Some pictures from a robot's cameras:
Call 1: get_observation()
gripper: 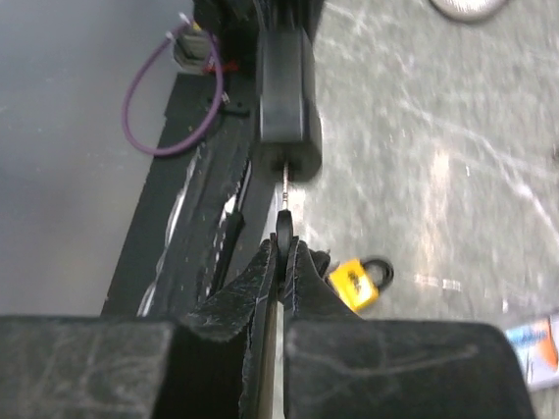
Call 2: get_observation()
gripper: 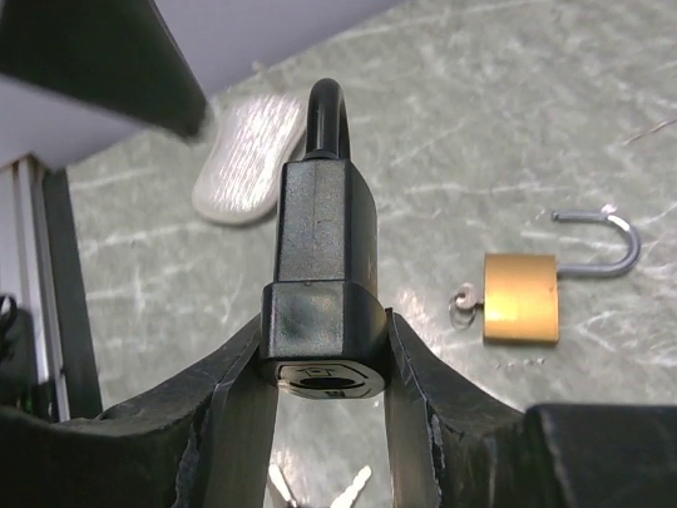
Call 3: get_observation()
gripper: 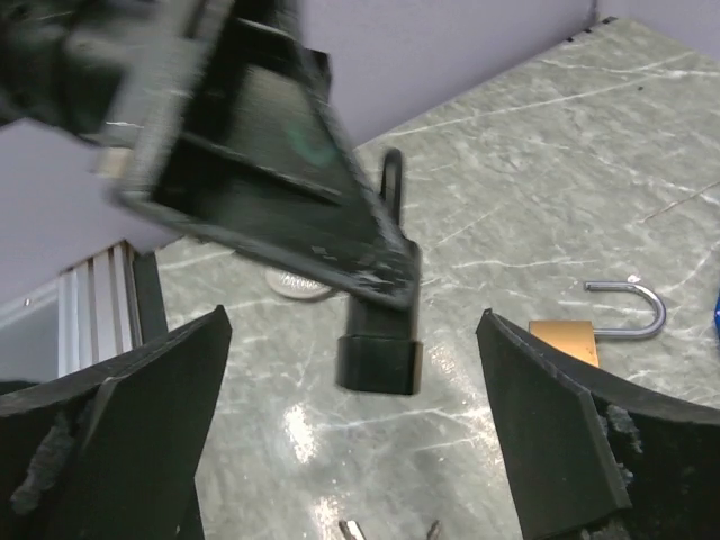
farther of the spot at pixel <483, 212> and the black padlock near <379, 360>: spot at pixel <483, 212>
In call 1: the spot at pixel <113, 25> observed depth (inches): 21.9
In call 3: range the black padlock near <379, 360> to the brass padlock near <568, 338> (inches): 11.4
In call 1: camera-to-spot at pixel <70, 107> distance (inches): 20.8
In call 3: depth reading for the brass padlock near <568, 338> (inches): 14.3
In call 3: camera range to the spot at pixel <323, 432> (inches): 15.2
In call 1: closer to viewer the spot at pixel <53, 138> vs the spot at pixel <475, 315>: spot at pixel <475, 315>
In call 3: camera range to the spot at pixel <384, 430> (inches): 14.8
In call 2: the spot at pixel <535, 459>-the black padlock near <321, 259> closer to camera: spot at pixel <535, 459>
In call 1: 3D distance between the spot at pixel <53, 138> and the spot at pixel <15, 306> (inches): 8.4
